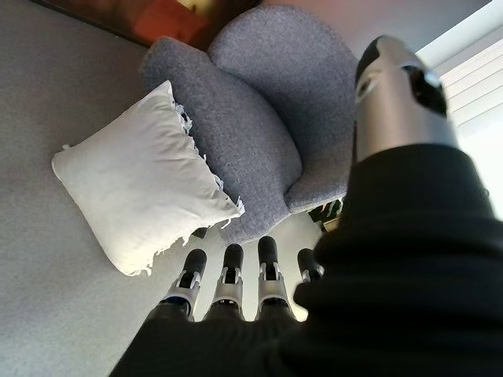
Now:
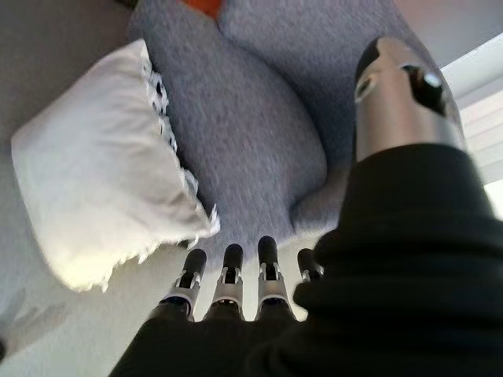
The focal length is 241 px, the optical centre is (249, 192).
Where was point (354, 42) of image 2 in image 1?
[312, 64]
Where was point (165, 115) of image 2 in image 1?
[189, 135]
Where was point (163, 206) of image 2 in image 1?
[208, 200]
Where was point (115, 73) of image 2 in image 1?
[155, 109]
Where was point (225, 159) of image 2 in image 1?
[239, 163]
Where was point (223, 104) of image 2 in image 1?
[230, 123]
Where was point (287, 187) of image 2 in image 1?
[280, 179]
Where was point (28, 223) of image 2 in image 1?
[85, 230]
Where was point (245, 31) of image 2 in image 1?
[232, 62]
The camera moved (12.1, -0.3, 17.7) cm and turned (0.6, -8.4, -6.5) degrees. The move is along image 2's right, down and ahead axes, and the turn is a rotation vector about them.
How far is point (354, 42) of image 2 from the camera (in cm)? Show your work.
Match in image 1: (312, 64)
Lens distortion: small
Corrected for the turn = (312, 64) rotated by (-0.6, 8.4, 6.5) degrees = (366, 71)
Parallax in y = 71 − 42 = 29 px
Pixels from centre = 71 − 192 = -121 px
Depth = (focal length × move down − pixels from centre × move ahead) ÷ parallax = (241 × (-0.3) − (-121) × 17.7) ÷ 29 = (-72.3 − (-2141.7)) ÷ 29 = 2069.4 ÷ 29 = 71.4 cm
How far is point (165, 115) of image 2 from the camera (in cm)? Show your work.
Match in image 1: (189, 135)
Lens distortion: small
Corrected for the turn = (189, 135) rotated by (-0.6, 8.4, 6.5) degrees = (232, 135)
Parallax in x = 232 − 165 = 67 px
Pixels from centre = 232 − 249 = -17 px
Depth = (focal length × move right − pixels from centre × move ahead) ÷ parallax = (241 × 12.1 − (-17) × 17.7) ÷ 67 = (2916.1 − (-300.9)) ÷ 67 = 3217 ÷ 67 = 48.0 cm
